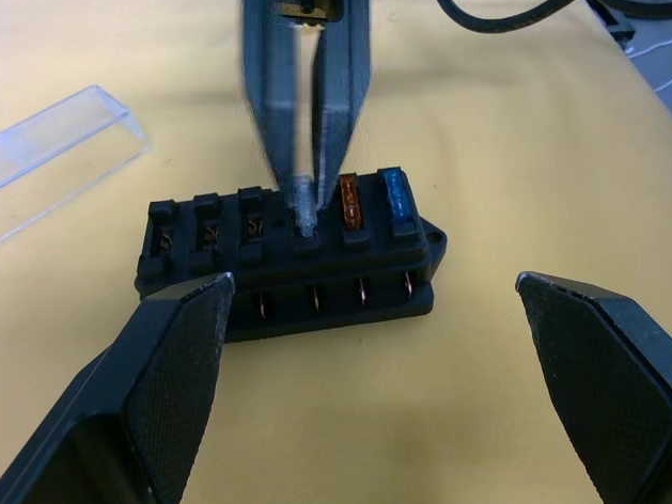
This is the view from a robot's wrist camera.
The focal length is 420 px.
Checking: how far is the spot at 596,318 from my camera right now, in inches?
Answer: From the lens, the spot at 596,318 is about 2.8in away.
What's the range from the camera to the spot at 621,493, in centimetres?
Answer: The camera is separated from the spot at 621,493 by 6.6cm.
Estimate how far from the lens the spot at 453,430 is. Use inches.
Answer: In this image, the depth of the spot at 453,430 is roughly 4.6in.
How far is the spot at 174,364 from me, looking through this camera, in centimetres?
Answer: The range from the camera to the spot at 174,364 is 6.8cm.
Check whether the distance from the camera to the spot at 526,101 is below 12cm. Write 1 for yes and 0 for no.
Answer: 0
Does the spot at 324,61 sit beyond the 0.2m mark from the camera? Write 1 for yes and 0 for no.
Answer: 0
